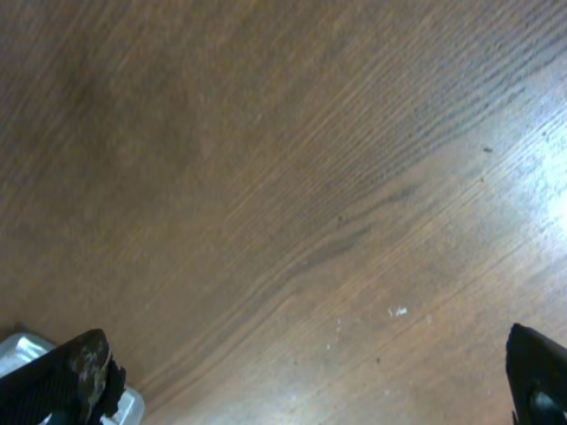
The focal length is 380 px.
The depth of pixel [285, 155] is 22 centimeters.
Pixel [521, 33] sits 19 centimeters from the camera.
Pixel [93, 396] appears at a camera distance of 9 centimeters.
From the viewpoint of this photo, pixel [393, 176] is 22 centimeters away.
